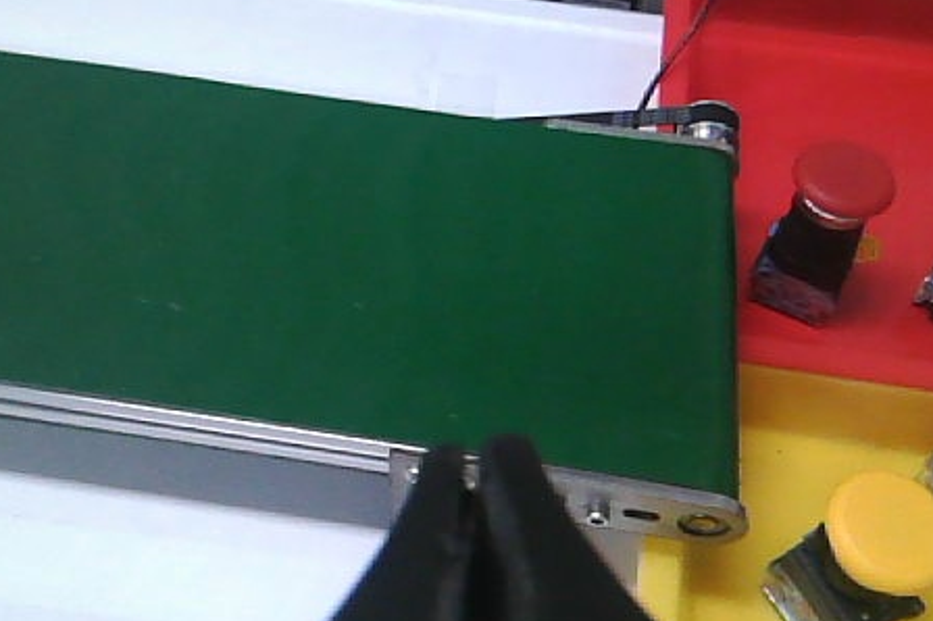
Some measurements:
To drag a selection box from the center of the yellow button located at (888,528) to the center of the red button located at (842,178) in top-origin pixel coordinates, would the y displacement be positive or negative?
negative

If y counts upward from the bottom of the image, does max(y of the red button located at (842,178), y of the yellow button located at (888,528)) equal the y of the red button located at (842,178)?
yes

